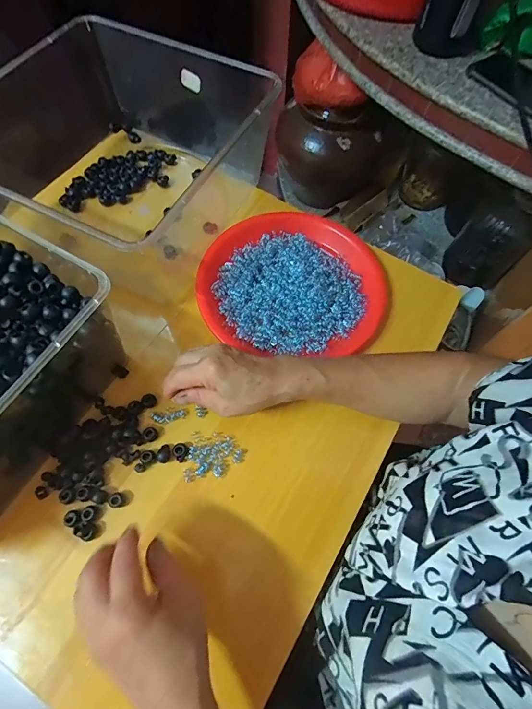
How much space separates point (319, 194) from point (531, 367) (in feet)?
3.044

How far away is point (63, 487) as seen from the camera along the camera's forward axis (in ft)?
1.194

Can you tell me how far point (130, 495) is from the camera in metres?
0.368

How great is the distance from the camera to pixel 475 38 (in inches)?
21.11

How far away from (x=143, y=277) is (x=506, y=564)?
44.7cm

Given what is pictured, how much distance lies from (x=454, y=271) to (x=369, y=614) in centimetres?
100.0

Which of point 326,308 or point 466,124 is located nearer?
point 326,308

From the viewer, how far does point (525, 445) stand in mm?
232

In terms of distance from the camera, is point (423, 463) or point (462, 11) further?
point (462, 11)

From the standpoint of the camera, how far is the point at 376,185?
1193 mm

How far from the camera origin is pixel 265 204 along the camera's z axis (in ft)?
1.747

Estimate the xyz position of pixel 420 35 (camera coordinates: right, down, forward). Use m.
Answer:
(0.234, -0.482, 0.549)

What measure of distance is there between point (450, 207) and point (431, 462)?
110.7cm

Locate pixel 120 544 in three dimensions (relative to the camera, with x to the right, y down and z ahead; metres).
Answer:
(-0.113, 0.148, 0.283)

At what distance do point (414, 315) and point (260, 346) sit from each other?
241 millimetres

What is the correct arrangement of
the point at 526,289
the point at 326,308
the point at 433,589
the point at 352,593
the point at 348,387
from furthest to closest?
the point at 526,289 > the point at 326,308 > the point at 348,387 > the point at 352,593 > the point at 433,589

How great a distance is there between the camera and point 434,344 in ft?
1.724

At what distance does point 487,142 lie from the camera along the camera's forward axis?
522 millimetres

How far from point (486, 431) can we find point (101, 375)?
1.242ft

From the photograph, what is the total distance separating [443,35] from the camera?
0.511 meters

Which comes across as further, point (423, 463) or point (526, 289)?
point (526, 289)

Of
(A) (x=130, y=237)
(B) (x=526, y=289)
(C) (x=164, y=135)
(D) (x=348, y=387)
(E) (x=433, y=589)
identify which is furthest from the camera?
(B) (x=526, y=289)

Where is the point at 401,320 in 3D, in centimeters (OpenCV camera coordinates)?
(19.7, -5.0, 52.7)
